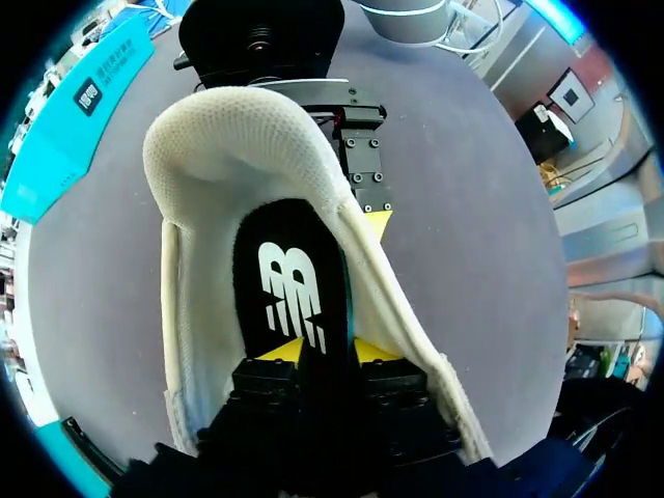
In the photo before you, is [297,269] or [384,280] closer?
[384,280]

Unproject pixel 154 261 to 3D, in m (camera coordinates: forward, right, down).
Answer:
(0.134, -0.140, 0.006)

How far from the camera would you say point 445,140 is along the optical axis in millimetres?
180

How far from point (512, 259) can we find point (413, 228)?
0.123 metres

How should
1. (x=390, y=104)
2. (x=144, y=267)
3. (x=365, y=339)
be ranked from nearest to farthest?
(x=365, y=339) < (x=144, y=267) < (x=390, y=104)

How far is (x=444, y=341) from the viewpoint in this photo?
14.5cm

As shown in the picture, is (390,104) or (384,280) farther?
(390,104)

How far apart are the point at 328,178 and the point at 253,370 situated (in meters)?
0.076

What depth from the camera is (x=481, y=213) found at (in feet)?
0.555

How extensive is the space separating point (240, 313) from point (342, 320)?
0.059 m

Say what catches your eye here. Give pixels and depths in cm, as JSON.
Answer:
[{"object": "black insole", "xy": [296, 279], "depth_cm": 10.9}]

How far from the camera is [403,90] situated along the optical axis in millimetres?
190

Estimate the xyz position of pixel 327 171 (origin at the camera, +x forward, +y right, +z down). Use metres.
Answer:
(0.072, -0.001, -0.028)

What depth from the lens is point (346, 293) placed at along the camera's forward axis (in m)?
0.102

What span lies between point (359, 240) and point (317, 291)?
42 millimetres

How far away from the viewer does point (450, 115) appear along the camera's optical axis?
0.625 feet

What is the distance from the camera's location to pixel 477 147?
18.6 centimetres

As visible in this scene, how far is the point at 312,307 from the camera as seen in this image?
107 millimetres
